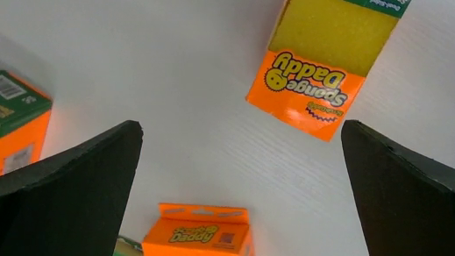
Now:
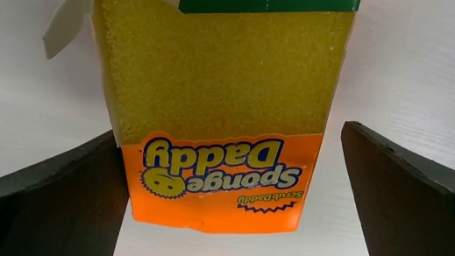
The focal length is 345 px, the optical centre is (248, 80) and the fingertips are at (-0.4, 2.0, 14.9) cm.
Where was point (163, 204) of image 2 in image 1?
[267, 93]
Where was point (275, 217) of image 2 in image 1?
[321, 125]
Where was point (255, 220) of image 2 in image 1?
[310, 122]
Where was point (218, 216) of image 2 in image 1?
[292, 111]
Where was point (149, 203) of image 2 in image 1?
[260, 91]
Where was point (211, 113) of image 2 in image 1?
[318, 48]
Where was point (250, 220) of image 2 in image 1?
[307, 121]
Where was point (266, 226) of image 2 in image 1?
[313, 130]
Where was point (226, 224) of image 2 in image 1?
[293, 119]
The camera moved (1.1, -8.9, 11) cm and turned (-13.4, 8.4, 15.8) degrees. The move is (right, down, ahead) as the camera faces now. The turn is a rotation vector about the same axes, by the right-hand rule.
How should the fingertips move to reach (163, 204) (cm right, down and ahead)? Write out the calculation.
Same point in image 1: (267, 93)
Lens distortion: small
Without the rotation = (267, 93) rotated by (13.4, -8.4, -15.8) degrees = (208, 13)
Disparity in y = 13 - 204 = -191 px
Pixels from centre = 13 - 80 = -67 px
Depth = (focal length · move down - pixels from centre · move ahead) / disparity = (345 · (-8.9) - (-67) · 11) / (-191) = (-3070.5 - (-737)) / (-191) = -2333.5 / (-191) = 12.2 cm
Right of the camera = (x - centre x) · depth / focal length = (163 - 248) · 12.2 / 345 = -3.0 cm
Down from the camera = (y - centre y) · depth / focal length = (204 - 80) · 12.2 / 345 = 4.4 cm
Offset = (right, down, depth) - fingertips = (-3.0, 4.4, 12.2) - (-0.4, 2.0, 14.9) = (-2.6, 2.4, -2.7) cm
If I closed now, would that point be between the fingertips? maybe
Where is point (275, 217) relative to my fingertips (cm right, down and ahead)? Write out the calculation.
Same point in image 1: (321, 125)
Lens distortion: small
Without the rotation = (321, 125) rotated by (13.4, -8.4, -15.8) degrees = (268, 30)
Disparity in y = 30 - 217 = -187 px
Pixels from centre = 30 - 80 = -50 px
Depth = (focal length · move down - pixels from centre · move ahead) / disparity = (345 · (-8.9) - (-50) · 11) / (-187) = (-3070.5 - (-550)) / (-187) = -2520.5 / (-187) = 13.5 cm
Right of the camera = (x - centre x) · depth / focal length = (275 - 248) · 13.5 / 345 = 1.1 cm
Down from the camera = (y - centre y) · depth / focal length = (217 - 80) · 13.5 / 345 = 5.4 cm
Offset = (right, down, depth) - fingertips = (1.1, 5.4, 13.5) - (-0.4, 2.0, 14.9) = (1.5, 3.4, -1.4) cm
If I closed now, would that point be between the fingertips? maybe
